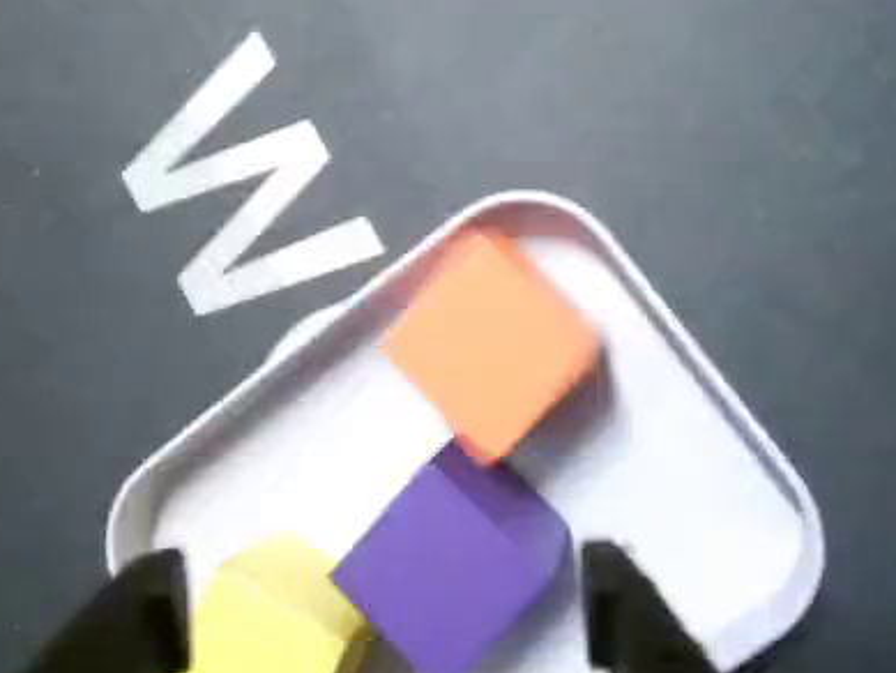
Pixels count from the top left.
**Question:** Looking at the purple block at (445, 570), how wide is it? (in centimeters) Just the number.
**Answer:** 3.4

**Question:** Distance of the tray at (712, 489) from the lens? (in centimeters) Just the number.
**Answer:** 13.9

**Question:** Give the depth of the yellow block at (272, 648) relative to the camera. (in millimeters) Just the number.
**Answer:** 122

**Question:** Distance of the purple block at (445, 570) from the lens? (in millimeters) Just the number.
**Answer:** 118

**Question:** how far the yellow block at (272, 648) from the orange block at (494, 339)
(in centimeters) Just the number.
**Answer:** 5.8

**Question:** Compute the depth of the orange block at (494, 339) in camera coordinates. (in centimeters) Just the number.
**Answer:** 12.2

